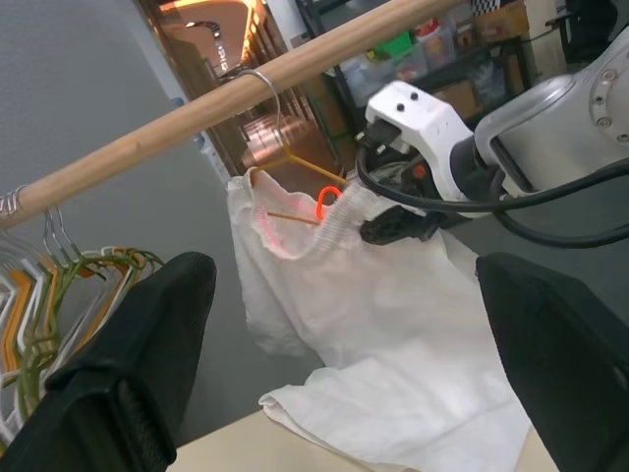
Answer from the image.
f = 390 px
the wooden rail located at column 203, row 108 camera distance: 259 millimeters
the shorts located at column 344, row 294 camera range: 405 millimeters
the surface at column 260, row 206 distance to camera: 400 millimeters
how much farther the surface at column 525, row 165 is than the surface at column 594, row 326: 164 millimeters
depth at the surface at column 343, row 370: 424 millimeters
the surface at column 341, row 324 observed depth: 421 millimeters
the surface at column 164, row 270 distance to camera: 84 millimeters
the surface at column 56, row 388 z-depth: 62 millimeters
